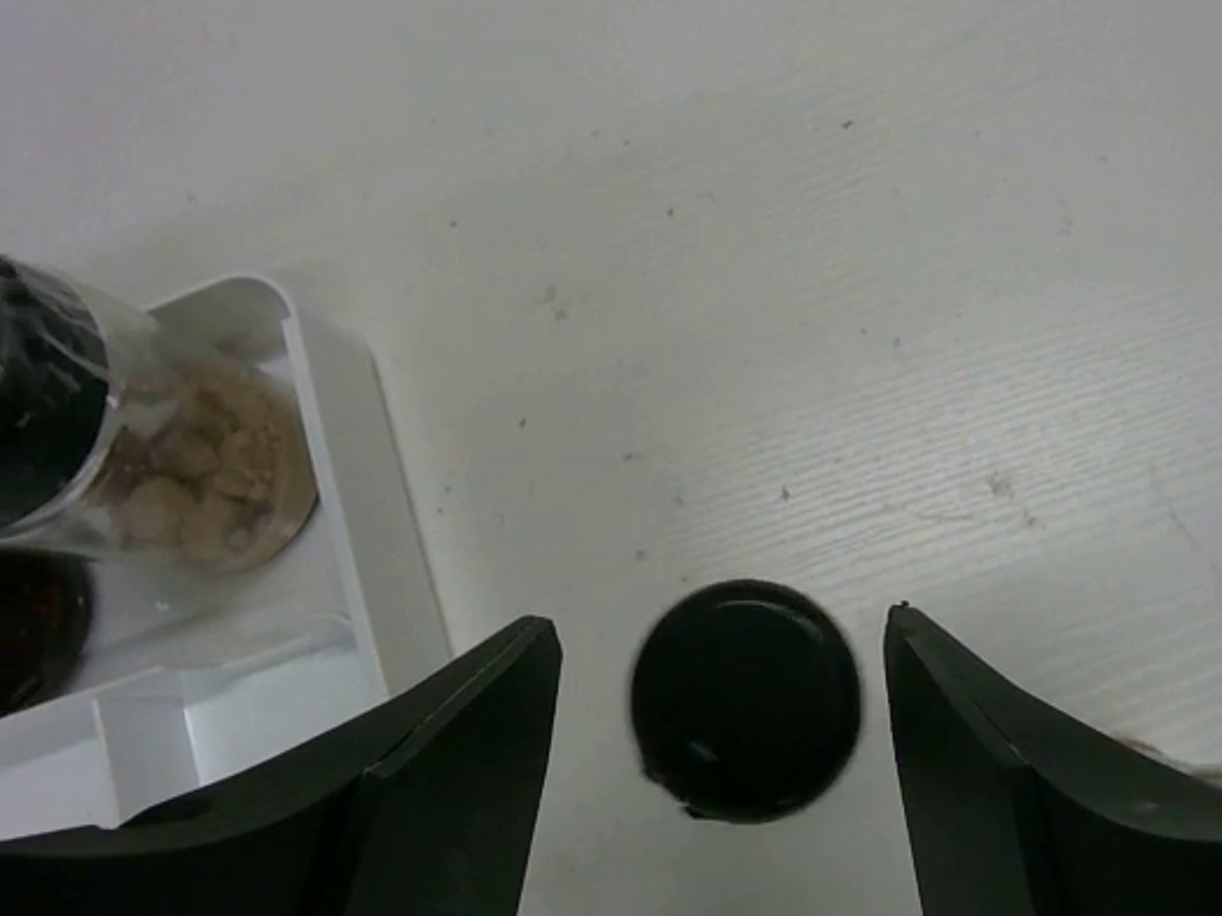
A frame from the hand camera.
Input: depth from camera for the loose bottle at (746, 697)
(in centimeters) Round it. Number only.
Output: 15
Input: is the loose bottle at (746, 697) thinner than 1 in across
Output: No
